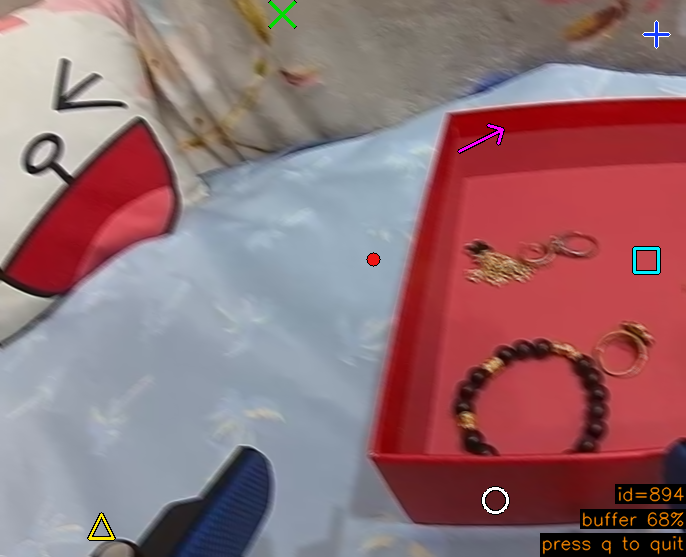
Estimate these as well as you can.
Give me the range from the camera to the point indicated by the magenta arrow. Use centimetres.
Roughly 29.7 centimeters.
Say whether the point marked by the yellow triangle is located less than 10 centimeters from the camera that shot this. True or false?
False.
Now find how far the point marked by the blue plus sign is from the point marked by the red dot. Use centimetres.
Roughly 28.0 centimeters.
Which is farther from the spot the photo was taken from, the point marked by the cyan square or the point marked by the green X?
The point marked by the green X.
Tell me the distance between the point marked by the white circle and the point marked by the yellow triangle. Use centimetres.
Roughly 17.3 centimeters.
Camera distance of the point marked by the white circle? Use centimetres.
Roughly 13.2 centimeters.
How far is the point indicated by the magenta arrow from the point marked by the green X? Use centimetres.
Roughly 23.2 centimeters.
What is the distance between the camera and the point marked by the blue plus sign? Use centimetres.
Roughly 29.9 centimeters.
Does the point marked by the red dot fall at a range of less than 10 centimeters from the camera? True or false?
False.
